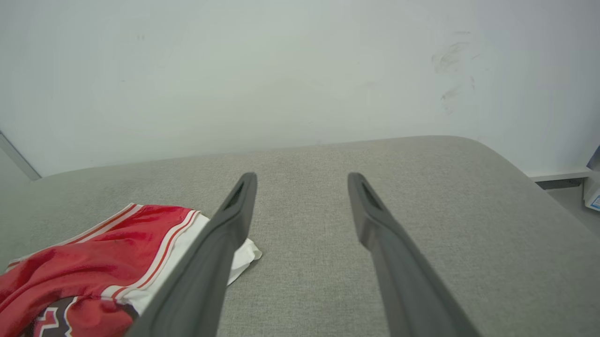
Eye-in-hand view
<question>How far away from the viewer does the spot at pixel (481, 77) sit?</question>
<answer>0.559 m.</answer>
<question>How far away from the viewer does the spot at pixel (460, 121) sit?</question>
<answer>0.626 m.</answer>
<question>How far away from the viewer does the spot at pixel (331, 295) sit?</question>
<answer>0.227 m.</answer>
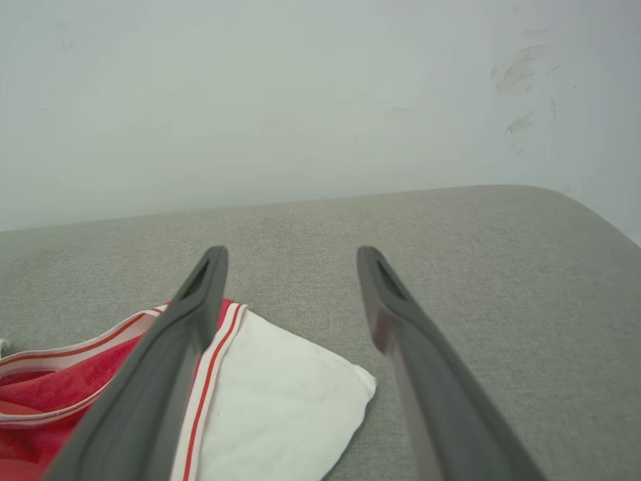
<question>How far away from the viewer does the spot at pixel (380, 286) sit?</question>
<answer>0.093 m.</answer>
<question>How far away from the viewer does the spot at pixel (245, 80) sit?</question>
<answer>0.535 m.</answer>
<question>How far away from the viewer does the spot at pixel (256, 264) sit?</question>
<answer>0.344 m.</answer>
